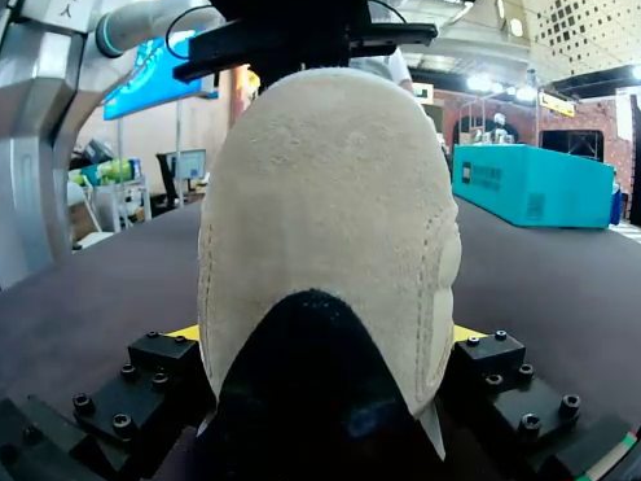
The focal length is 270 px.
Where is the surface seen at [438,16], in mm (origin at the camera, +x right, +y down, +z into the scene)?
(2500, -4721, 3934)

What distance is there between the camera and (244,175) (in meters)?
0.062

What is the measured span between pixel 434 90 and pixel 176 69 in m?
6.782

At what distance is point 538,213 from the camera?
0.367 meters

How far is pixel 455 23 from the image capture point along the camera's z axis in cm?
393.3

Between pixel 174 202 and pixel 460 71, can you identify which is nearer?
pixel 174 202

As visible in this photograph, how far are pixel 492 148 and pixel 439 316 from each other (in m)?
0.543

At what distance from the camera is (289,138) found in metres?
0.060

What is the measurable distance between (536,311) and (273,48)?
0.247 meters

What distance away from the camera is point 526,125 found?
14.275 ft

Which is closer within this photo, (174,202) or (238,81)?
(174,202)

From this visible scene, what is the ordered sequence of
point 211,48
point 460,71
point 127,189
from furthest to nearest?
point 460,71, point 127,189, point 211,48

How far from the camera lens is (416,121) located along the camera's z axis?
6.1 cm

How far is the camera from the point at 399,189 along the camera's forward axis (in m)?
0.059

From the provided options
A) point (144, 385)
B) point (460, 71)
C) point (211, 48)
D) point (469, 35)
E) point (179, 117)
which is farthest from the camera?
point (460, 71)

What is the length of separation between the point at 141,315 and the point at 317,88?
7.38 inches

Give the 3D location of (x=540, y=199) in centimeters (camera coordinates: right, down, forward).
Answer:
(38.3, -6.5, 35.9)

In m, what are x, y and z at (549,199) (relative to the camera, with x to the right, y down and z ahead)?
(0.407, -0.066, 0.356)

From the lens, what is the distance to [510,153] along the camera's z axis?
1.266 feet

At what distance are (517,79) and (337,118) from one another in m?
7.178

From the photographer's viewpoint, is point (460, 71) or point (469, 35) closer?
point (469, 35)

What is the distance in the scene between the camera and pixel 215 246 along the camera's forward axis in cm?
6.4
